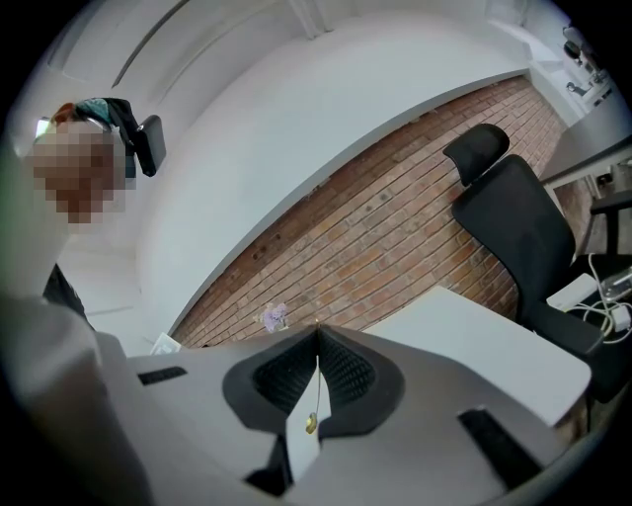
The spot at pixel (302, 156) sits 61 cm from the camera.
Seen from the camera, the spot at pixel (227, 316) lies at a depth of 97 cm.
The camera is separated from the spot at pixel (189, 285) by 91 cm.
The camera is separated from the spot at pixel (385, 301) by 63 cm.
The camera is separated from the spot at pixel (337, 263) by 71 cm.
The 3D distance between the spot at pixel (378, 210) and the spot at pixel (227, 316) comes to 121 cm.
